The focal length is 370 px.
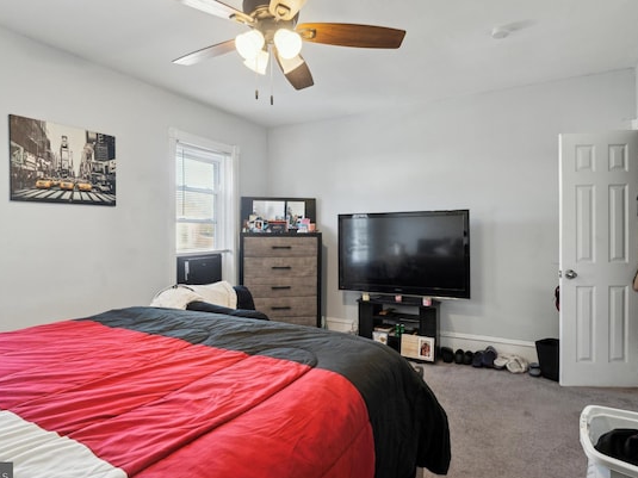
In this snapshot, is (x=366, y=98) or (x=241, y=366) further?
(x=366, y=98)

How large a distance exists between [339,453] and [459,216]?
117 inches

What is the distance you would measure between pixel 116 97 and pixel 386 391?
316cm

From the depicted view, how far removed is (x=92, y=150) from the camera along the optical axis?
2.93 meters

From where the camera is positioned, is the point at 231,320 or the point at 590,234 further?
the point at 590,234

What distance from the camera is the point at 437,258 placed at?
3655 mm

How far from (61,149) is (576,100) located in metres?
4.31

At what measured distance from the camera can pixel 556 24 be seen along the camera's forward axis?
8.12 ft

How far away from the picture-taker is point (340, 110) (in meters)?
4.23

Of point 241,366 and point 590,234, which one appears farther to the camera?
point 590,234

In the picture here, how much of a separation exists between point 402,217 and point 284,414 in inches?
121

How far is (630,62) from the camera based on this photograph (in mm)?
3067

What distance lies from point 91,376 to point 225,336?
565 millimetres

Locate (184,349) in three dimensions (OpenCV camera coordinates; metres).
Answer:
(-0.55, 0.45, 1.52)

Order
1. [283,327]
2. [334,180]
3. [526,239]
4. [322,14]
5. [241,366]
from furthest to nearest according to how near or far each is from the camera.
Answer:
[334,180]
[526,239]
[322,14]
[283,327]
[241,366]

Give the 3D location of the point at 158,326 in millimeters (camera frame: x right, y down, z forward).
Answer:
(-810, 437, 1870)

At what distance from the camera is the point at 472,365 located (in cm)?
358

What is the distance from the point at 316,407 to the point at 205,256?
3219 millimetres

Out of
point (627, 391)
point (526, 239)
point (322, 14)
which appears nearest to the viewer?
point (322, 14)

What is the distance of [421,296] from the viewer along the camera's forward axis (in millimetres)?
3743

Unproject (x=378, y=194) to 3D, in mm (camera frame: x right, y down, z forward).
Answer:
(677, -505, 4273)

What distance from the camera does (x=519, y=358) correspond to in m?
3.53

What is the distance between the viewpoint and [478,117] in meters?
3.74
